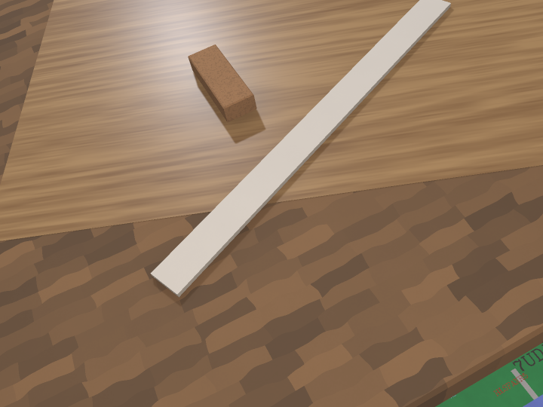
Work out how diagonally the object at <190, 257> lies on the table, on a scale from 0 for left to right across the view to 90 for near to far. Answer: Approx. 50°.
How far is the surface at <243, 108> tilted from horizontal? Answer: Approx. 90°.
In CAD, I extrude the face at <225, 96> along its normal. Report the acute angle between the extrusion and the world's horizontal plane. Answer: Approx. 90°.
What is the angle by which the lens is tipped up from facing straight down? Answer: Approx. 36°.
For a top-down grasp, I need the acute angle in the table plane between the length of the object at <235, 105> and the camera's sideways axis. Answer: Approx. 63°.
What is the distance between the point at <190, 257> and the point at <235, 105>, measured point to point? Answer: Approx. 10.7cm.
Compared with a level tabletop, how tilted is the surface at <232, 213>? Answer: Approx. 0°.
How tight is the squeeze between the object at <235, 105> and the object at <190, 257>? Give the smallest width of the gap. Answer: Approx. 3.3cm.
